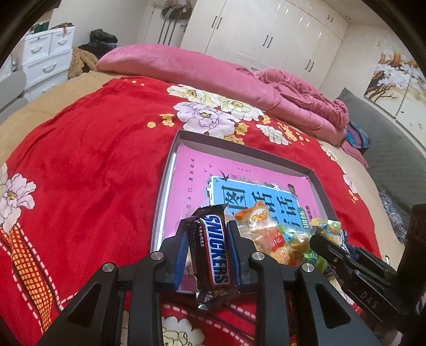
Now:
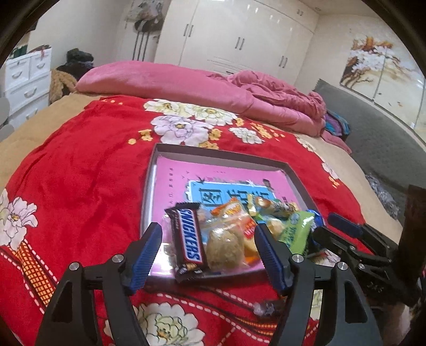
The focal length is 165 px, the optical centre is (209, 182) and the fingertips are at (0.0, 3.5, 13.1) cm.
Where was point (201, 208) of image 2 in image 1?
[225, 210]
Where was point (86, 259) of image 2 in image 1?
[84, 252]
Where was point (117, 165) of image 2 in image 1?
[131, 149]
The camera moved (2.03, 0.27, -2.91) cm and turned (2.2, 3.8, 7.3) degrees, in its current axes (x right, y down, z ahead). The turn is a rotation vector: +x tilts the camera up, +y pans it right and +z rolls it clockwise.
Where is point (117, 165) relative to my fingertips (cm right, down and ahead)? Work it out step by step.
In image 1: (131, 149)
Lens distortion: too large to triangulate
Depth by eye ≈ 24.6 cm
Right of the camera ≈ -15.7 cm
Down from the camera ≈ -2.8 cm
From the fingertips = (right, down, depth) - fingertips = (-15.7, -2.8, 24.6) - (0.0, 3.5, 13.1) = (-15.7, -6.3, 11.5) cm
If I closed now, would that point be between the fingertips? no
